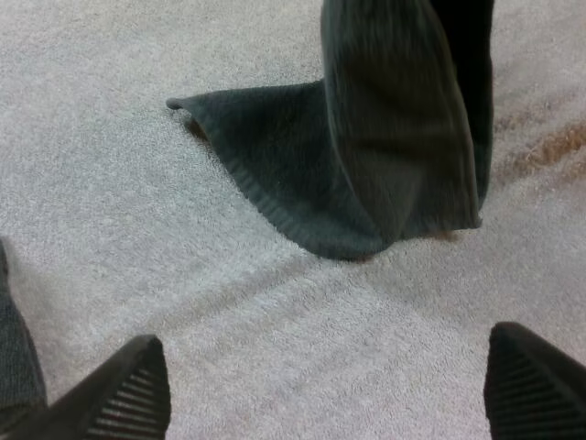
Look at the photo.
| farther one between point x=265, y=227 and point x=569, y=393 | point x=265, y=227 |
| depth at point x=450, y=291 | 40.2 cm |
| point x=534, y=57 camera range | 51.3 cm |
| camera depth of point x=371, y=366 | 37.2 cm |
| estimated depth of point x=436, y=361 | 37.9 cm |
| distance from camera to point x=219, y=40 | 47.0 cm |
